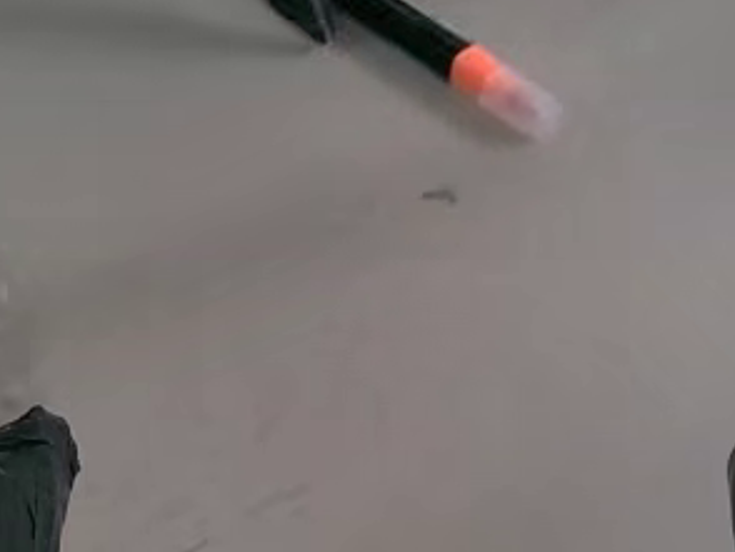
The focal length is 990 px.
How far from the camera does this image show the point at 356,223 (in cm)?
25.0

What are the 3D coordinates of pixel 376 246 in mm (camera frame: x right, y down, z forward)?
(2, -7, 245)

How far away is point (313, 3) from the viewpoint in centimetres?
29.1

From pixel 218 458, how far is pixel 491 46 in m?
0.156

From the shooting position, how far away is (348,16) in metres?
0.304

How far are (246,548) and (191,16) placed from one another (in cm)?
17.4

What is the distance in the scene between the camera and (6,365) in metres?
0.215

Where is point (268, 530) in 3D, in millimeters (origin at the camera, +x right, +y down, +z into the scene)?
(-20, 51, 192)

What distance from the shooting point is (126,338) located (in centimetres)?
22.2

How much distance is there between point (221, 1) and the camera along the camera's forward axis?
0.305m

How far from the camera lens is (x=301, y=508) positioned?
0.640ft

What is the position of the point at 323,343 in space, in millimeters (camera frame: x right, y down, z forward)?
(-10, 16, 224)

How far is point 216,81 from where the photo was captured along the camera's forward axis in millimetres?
282

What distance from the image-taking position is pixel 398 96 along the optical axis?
0.283 metres

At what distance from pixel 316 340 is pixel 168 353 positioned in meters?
0.034
